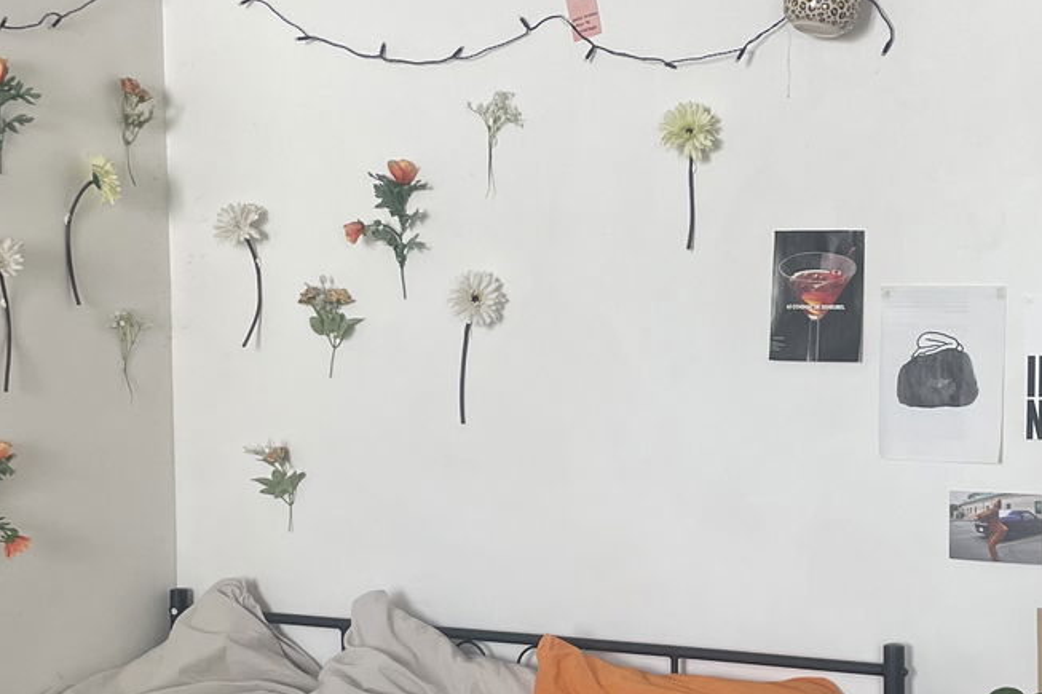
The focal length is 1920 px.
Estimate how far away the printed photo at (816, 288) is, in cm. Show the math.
Edge pixels: (816, 230), (816, 362)
Real span ≈ 20.5 cm
Span in the image = 362 - 230 = 132 px
Distance = focal length × real span / span in the image = 1920 × 20.5 / 132 = 298.2 cm
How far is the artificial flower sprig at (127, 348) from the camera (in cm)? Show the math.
Edge pixels: (142, 315), (126, 388)
Real span ≈ 13.2 cm
Span in the image = √((142 - 126)² + (388 - 315)²) = 75 px
Distance = focal length × real span / span in the image = 1920 × 13.2 / 75 = 337.9 cm
